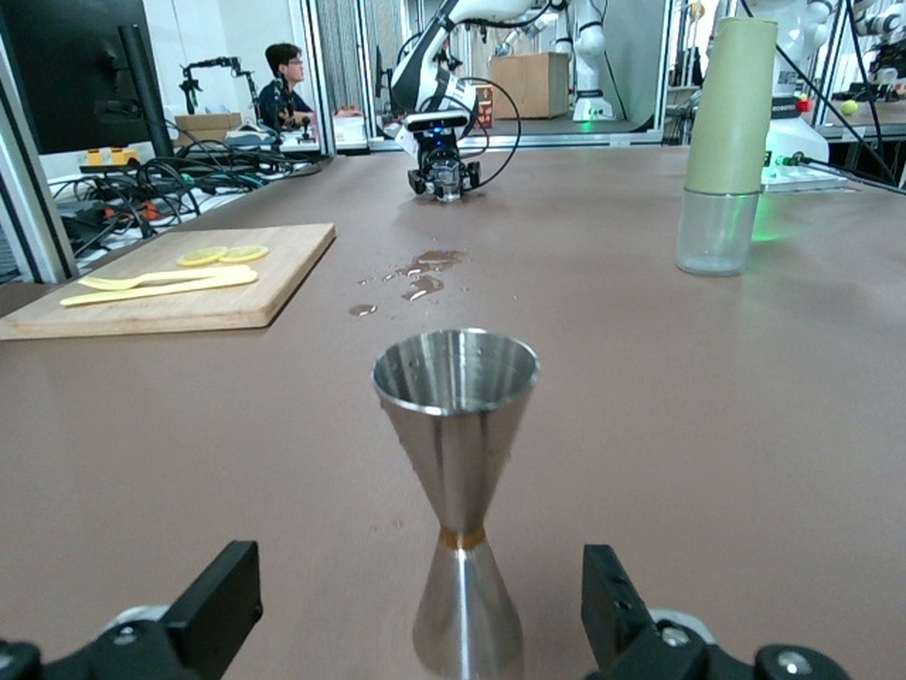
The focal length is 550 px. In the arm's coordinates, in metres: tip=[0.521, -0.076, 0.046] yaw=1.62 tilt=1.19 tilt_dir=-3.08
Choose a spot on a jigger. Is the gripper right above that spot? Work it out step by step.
Jigger: at (456, 510)
Going straight down, the gripper lands at: (423, 552)
Gap right in the image ≈ 0.011 m
Gap up in the image ≈ 0.007 m
Image right, in the arm's axes = (cos(yaw), sin(yaw)) = (cos(1.62), sin(1.62)) = (-0.049, 0.999)
Image up, in the arm's axes = (-sin(yaw), cos(yaw)) = (-0.999, -0.049)
Move = gap right * image right + gap up * image up = 0.011 * (-0.049, 0.999) + 0.007 * (-0.999, -0.049) = (-0.008, 0.011) m
Goal = tip + move = (0.521, -0.076) + (-0.008, 0.011) = (0.513, -0.065) m
Distance to move = sqrt((-0.008)^2 + 0.011^2) = 0.014 m
Lined up (within 0.02 m)? 0.014 < 0.02, so yes
